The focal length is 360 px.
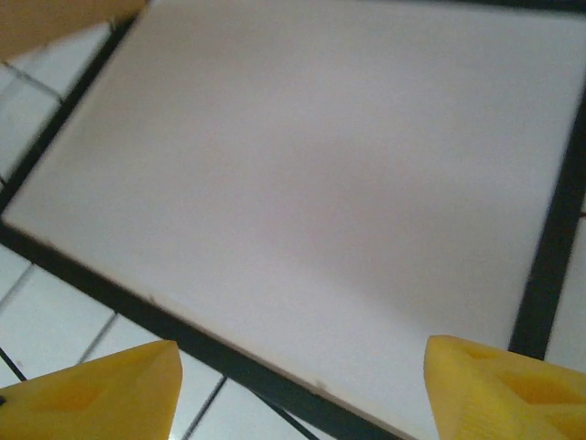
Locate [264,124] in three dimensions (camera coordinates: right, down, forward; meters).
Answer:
(-0.024, -0.083, 0.300)

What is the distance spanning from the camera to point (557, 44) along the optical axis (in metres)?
0.26

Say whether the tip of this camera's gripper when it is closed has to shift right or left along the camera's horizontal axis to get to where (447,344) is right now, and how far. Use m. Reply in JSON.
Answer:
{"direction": "right", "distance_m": 0.033}

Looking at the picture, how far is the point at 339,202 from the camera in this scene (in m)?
0.26

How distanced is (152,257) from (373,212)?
0.17 meters

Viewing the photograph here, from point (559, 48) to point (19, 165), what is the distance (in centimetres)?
47.8

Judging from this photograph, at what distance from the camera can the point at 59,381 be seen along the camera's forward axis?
0.231 feet

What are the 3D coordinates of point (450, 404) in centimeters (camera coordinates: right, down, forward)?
(3.5, 4.0, 7.9)

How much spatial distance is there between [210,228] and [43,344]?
0.513 feet

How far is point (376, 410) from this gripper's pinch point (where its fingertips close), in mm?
143

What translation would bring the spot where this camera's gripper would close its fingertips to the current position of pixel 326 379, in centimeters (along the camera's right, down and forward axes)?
(1.8, 6.0, 12.6)

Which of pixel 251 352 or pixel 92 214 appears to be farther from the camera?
pixel 92 214

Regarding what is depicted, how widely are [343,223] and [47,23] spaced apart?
0.30 meters

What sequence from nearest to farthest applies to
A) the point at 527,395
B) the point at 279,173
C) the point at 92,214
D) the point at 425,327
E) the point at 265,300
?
the point at 527,395 → the point at 425,327 → the point at 265,300 → the point at 279,173 → the point at 92,214

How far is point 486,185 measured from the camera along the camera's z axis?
23.8 cm

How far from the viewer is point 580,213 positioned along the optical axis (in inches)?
8.56

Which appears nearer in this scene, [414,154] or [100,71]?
[414,154]

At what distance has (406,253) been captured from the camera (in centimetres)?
23.5

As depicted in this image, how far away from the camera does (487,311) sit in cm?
21.1

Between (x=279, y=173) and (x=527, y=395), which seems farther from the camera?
(x=279, y=173)

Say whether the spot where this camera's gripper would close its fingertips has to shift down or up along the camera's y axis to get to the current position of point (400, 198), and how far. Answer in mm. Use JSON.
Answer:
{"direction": "up", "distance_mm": 52}

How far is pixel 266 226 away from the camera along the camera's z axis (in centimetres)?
26.6

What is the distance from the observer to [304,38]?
1.062 ft

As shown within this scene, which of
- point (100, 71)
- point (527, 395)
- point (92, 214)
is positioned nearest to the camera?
point (527, 395)

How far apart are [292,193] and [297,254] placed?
0.05 metres

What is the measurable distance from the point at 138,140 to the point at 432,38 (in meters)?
0.27

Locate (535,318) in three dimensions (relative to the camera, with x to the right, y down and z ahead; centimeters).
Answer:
(13.8, 5.4, 20.4)
